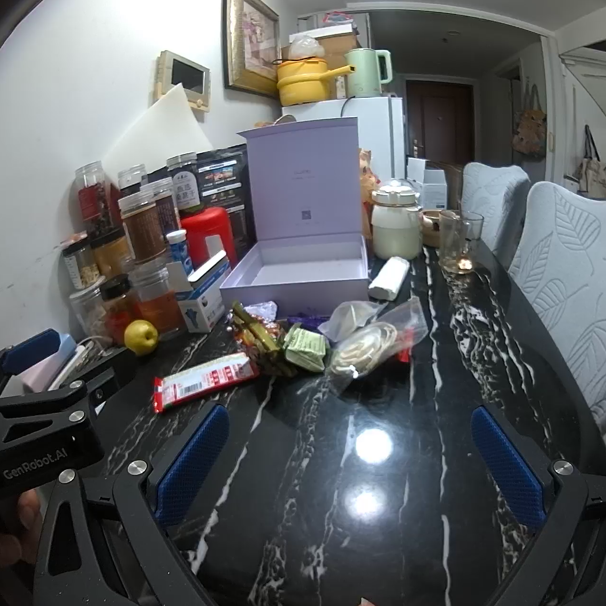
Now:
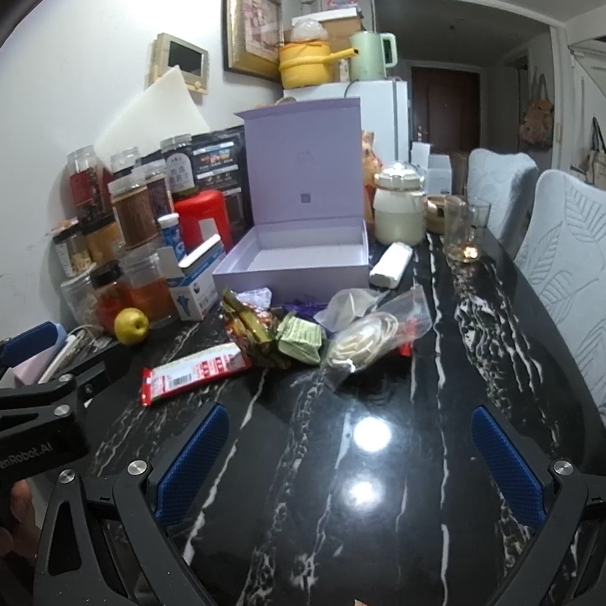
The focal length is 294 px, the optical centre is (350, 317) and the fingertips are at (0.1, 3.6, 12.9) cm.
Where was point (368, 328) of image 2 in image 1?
[368, 337]
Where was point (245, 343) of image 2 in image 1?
[255, 352]
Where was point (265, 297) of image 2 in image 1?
[270, 310]
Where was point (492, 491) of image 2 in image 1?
[490, 487]
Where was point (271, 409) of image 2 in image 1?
[277, 415]
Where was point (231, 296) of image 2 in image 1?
[240, 308]
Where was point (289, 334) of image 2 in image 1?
[294, 344]
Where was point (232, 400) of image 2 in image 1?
[240, 406]
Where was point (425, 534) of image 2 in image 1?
[426, 525]
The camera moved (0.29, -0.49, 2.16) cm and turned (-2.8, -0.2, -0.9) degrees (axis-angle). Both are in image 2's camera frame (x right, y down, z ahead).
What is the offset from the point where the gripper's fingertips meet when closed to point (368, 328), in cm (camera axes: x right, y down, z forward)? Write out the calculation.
Same point in image 1: (368, 337)
Lens distortion: small
Corrected for the turn = (368, 337) rotated by (2.8, 0.2, 0.9) degrees = (369, 323)
Parallax in y = 323 - 328 = -5 px, too small to triangulate
Depth by eye: about 28.6 cm
Right of the camera = (x - centre x) * depth / focal length = (368 - 350) * 28.6 / 294 = 1.8 cm
Down from the camera = (y - centre y) * depth / focal length = (328 - 317) * 28.6 / 294 = 1.1 cm
Offset = (right, down, depth) - fingertips = (1.8, 1.1, 28.6) - (0.1, 3.6, 12.9) = (1.7, -2.5, 15.7) cm
Would closing now pinch that exact spot? no
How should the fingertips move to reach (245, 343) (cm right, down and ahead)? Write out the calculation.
Same point in image 1: (255, 352)
Lens distortion: too large to triangulate
Depth by eye: about 26.7 cm
Right of the camera: about -10.0 cm
Down from the camera: about 2.5 cm
Offset = (right, down, depth) - fingertips = (-10.0, 2.5, 26.7) - (0.1, 3.6, 12.9) = (-10.1, -1.1, 13.8) cm
Would closing now pinch that exact spot? no
